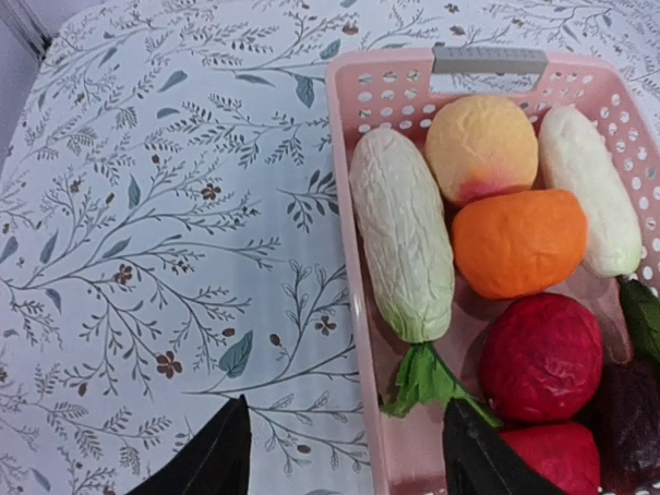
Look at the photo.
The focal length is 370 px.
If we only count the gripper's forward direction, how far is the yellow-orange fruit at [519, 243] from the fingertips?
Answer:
9.0 cm in the pointing direction.
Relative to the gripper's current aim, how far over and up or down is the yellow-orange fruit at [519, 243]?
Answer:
Jog 8.6 cm right and 0.7 cm up.
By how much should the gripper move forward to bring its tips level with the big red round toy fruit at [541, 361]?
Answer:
Something like 4.8 cm.
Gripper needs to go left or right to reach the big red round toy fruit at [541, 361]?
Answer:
right
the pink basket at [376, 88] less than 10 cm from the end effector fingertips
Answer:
No.
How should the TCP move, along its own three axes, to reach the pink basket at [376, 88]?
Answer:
It's 1.8 cm right, 7.1 cm up and 17.1 cm forward in the gripper's frame.
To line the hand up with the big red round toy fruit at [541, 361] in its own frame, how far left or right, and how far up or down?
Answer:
You'd move 9.2 cm right and 3.5 cm down.
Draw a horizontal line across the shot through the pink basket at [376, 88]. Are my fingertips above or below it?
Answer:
The fingertips appear below the pink basket at [376, 88] in the shot.
